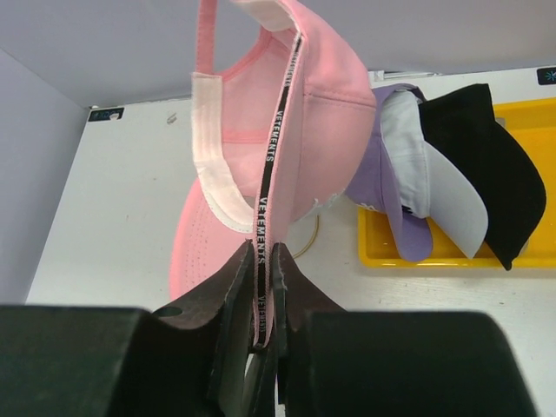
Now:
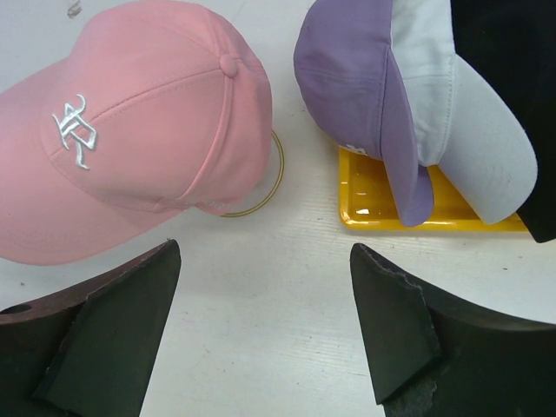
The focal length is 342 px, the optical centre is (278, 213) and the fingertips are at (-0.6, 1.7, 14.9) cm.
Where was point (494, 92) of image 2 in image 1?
[451, 163]
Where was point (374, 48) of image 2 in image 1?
[372, 140]
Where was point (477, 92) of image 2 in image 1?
[441, 164]
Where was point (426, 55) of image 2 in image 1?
[407, 142]
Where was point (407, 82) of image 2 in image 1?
[396, 159]
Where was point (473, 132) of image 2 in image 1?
[444, 190]
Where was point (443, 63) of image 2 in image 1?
[418, 147]
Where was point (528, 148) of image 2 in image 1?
[478, 199]
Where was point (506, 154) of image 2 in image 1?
[466, 203]
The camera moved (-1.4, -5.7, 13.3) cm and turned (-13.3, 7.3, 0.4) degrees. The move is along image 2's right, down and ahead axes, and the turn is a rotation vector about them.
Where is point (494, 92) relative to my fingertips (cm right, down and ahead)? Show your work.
Match in image 1: (451, 163)
Lens distortion: small
Without the rotation = (451, 163) rotated by (13.3, -7.3, -0.4) degrees = (407, 82)
Disparity in x = 407 - 494 = -87 px
Pixels from centre = 407 - 278 = 129 px
Depth = (focal length * move right - pixels from centre * move ahead) / disparity = (342 * (-1.4) - 129 * 13.3) / (-87) = (-478.8 - 1715.7) / (-87) = -2194.5 / (-87) = 25.2 cm
Right of the camera ≈ 16.2 cm
Down from the camera ≈ -9.1 cm
From the fingertips = (right, down, depth) - fingertips = (16.2, -9.1, 25.2) - (-0.6, 1.7, 14.9) = (16.8, -10.8, 10.3) cm
Between the fingers? no
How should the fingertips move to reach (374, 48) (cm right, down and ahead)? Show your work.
Match in image 1: (372, 140)
Lens distortion: small
Without the rotation = (372, 140) rotated by (13.3, -7.3, -0.4) degrees = (331, 54)
Disparity in x = 331 - 374 = -43 px
Pixels from centre = 331 - 278 = 53 px
Depth = (focal length * move right - pixels from centre * move ahead) / disparity = (342 * (-1.4) - 53 * 13.3) / (-43) = (-478.8 - 704.9) / (-43) = -1183.7 / (-43) = 27.5 cm
Right of the camera ≈ 7.8 cm
Down from the camera ≈ -13.4 cm
From the fingertips = (right, down, depth) - fingertips = (7.8, -13.4, 27.5) - (-0.6, 1.7, 14.9) = (8.4, -15.1, 12.6) cm
Between the fingers? no
